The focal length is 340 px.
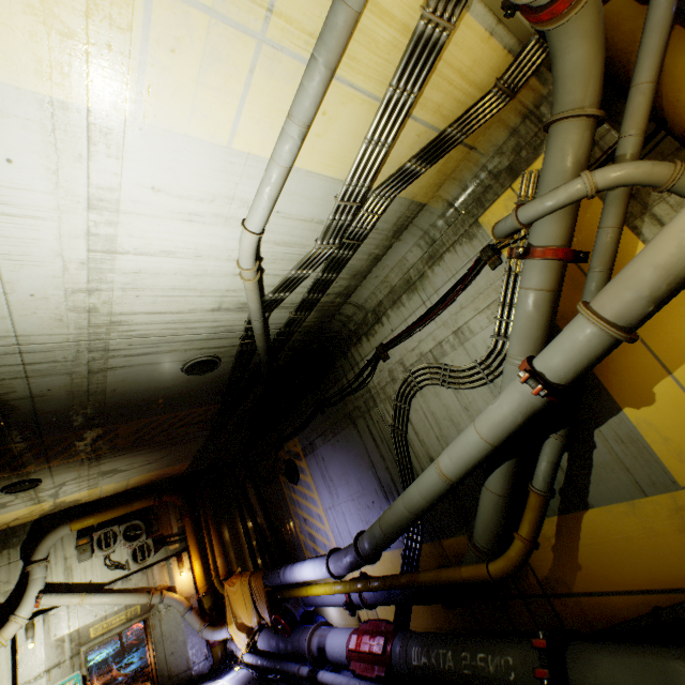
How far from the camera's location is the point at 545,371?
3965mm

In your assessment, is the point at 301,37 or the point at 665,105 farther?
the point at 665,105

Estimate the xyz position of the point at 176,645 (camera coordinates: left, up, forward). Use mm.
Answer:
(6120, -11157, 12594)

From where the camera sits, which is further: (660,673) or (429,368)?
(429,368)

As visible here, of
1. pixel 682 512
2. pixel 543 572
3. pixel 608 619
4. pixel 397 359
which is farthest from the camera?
pixel 397 359

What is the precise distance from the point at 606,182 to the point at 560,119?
99cm

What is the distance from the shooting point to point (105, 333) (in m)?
5.51

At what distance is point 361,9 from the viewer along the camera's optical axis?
2922 millimetres

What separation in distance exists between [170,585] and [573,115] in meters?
17.9

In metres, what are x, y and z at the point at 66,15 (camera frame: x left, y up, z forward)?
(1.98, 2.35, 2.46)

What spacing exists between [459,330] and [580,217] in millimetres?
2382

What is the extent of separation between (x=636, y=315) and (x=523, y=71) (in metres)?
3.33

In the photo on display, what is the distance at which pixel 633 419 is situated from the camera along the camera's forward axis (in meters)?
4.35

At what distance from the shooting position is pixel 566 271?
4781 millimetres

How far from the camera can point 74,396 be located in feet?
22.0

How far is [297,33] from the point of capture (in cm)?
311

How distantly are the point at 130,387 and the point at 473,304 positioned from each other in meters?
7.10

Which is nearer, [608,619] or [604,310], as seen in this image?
[604,310]

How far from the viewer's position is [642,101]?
375 cm

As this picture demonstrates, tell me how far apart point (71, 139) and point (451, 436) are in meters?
6.67

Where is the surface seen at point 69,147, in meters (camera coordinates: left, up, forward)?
(2.52, 1.80, 3.15)

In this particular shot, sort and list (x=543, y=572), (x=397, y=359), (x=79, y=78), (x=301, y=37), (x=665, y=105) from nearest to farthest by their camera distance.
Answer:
(x=79, y=78) → (x=301, y=37) → (x=665, y=105) → (x=543, y=572) → (x=397, y=359)

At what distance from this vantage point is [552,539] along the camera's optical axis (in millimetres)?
5203
